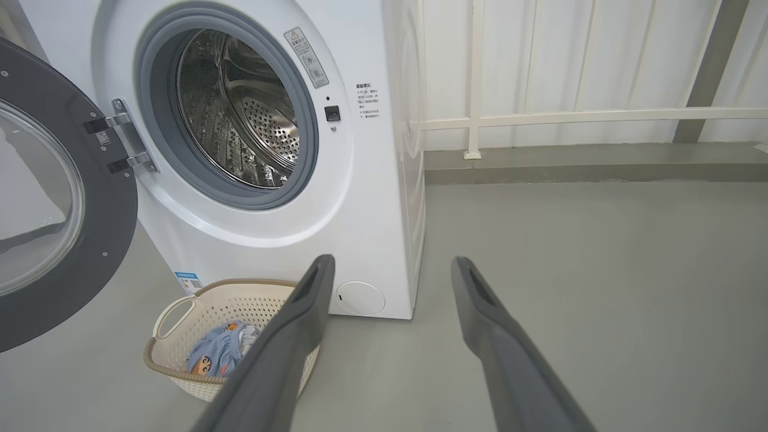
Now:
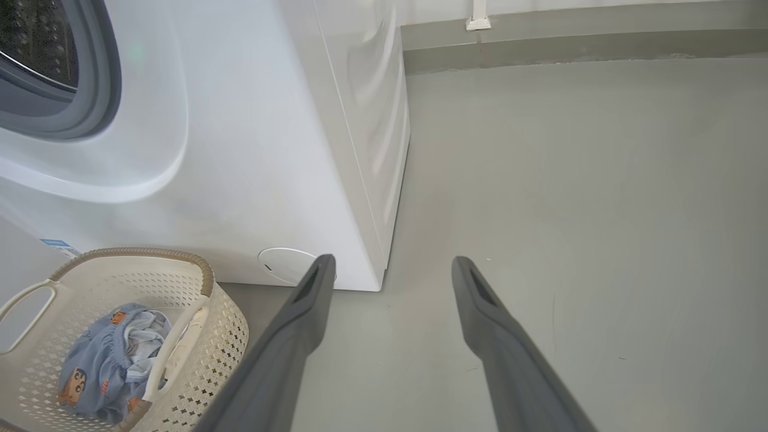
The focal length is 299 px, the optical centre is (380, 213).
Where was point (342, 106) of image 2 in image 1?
[407, 204]
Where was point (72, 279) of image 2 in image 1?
[206, 298]
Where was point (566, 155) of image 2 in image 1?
[533, 244]
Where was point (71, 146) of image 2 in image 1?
[254, 212]
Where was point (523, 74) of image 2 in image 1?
[505, 189]
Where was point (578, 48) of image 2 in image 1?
[543, 174]
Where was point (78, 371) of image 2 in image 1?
[205, 357]
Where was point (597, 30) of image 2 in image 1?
[555, 163]
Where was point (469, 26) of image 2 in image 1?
[466, 156]
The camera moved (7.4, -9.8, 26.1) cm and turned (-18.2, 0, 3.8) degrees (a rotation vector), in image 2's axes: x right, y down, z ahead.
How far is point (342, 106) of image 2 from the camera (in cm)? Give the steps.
In image 1: (407, 204)
Lens distortion: small
Corrected for the turn = (407, 204) rotated by (18.2, 0, -3.8) degrees = (405, 103)
Disparity in x = 405 - 342 = 63 px
Pixels from centre = 405 - 380 = 25 px
Depth = (focal length · move right - pixels from centre · move ahead) / disparity = (299 · 7.4 - 25 · 26.1) / 63 = (2212.6 - 652.5) / 63 = 1560.1 / 63 = 24.8 cm
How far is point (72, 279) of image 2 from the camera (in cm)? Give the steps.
In image 1: (206, 298)
Lens distortion: too large to triangulate
Estimated depth ≈ 41.7 cm
